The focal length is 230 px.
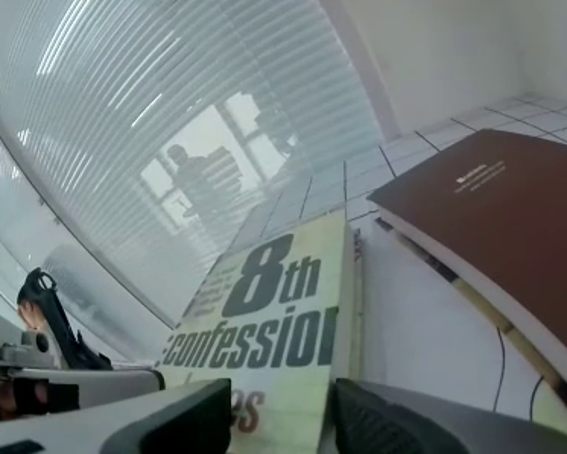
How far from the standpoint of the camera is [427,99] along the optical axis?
1.115ft

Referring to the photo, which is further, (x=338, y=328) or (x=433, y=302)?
(x=433, y=302)

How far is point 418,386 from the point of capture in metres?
0.09

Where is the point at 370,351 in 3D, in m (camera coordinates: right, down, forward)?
(0.052, 0.072, 0.117)

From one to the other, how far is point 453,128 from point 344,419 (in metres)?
0.41

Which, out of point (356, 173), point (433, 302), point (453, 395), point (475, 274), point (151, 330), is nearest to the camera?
point (453, 395)

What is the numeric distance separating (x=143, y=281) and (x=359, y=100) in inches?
36.26

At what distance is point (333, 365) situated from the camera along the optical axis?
3.40 inches

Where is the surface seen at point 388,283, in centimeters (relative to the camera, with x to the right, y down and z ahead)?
(7.5, 3.8, 15.2)

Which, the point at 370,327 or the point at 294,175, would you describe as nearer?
the point at 370,327

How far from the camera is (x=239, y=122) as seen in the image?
1.500 ft

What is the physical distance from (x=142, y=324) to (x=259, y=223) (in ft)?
3.50

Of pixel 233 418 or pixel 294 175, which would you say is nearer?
pixel 233 418

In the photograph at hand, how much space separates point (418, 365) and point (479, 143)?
8.03 inches

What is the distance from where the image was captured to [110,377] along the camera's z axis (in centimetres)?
10.3

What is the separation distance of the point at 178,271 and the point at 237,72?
2.001ft

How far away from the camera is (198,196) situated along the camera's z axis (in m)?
0.56

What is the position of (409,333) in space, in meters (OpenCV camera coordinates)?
(0.074, 0.059, 0.113)

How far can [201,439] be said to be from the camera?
0.181ft

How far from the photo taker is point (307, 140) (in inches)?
17.63

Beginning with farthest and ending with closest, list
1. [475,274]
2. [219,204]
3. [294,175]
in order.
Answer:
[219,204] → [294,175] → [475,274]

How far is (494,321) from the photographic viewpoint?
0.291 feet

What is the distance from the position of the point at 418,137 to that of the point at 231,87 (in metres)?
0.35
